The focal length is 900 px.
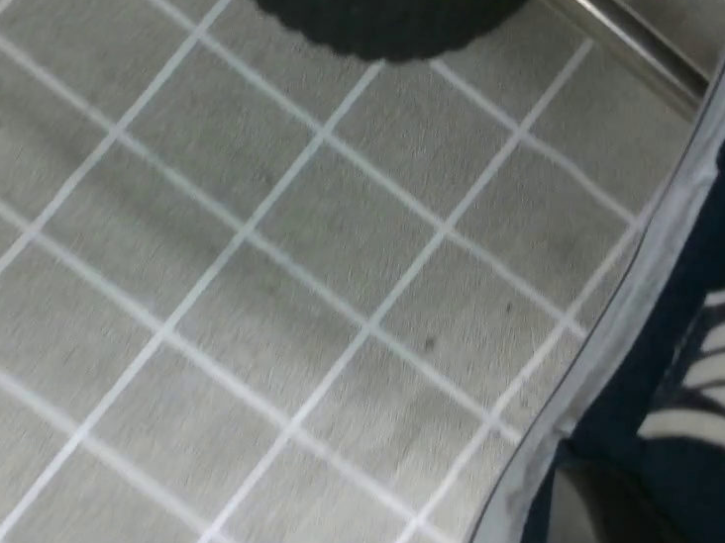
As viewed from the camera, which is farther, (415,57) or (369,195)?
(369,195)

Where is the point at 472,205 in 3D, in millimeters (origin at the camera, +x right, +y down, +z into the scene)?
(34, -21, 286)

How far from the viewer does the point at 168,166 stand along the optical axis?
268 mm

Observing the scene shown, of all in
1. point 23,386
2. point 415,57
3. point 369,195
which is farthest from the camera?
point 369,195

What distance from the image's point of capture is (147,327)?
26.1 cm

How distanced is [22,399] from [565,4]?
17.9cm

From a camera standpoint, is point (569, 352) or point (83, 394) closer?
point (83, 394)

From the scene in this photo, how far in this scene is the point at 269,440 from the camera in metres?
0.264

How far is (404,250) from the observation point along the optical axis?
280mm

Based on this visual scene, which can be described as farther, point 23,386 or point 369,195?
point 369,195

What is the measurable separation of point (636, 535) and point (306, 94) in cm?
20.8

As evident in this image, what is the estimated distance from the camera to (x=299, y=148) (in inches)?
10.92

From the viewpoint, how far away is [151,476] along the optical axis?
0.256 m

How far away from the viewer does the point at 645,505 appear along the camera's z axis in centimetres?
10.1

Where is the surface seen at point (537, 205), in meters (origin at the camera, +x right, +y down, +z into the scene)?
(0.054, -0.021, 0.290)

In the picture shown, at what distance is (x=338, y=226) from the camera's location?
0.277 m

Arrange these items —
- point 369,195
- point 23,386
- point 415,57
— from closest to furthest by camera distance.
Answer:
point 415,57
point 23,386
point 369,195

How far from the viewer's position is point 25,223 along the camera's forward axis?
0.844 ft

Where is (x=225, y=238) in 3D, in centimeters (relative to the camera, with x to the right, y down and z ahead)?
(-4.1, -1.0, 26.9)

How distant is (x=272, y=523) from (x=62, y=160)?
0.125 meters

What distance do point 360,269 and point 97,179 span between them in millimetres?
83

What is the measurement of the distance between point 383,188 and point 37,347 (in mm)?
115

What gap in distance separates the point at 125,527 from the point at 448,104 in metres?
0.162
